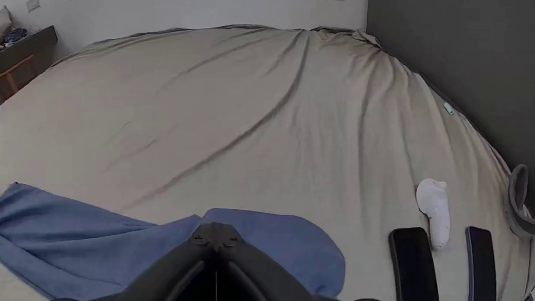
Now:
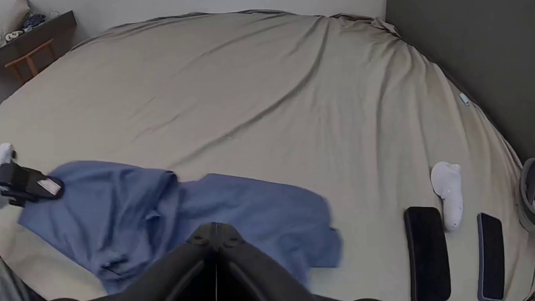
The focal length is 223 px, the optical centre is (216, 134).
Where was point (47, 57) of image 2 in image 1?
[28, 72]
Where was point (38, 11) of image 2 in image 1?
[20, 25]
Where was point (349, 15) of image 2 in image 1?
[329, 28]
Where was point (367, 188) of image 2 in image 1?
[349, 213]
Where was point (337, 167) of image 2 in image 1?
[317, 192]
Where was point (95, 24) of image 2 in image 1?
[76, 40]
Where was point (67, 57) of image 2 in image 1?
[46, 74]
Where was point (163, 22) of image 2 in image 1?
[143, 38]
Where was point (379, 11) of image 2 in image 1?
[359, 22]
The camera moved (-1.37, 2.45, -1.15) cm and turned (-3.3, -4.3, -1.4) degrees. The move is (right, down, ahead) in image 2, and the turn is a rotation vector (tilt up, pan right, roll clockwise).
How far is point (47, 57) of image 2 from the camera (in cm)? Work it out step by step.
Same point in image 1: (28, 72)
Lens distortion: too large to triangulate
Depth by eye ~ 134.7 cm
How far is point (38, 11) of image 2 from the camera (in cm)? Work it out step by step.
Same point in image 1: (20, 25)
Lens distortion: too large to triangulate
Depth by eye ~ 141.5 cm
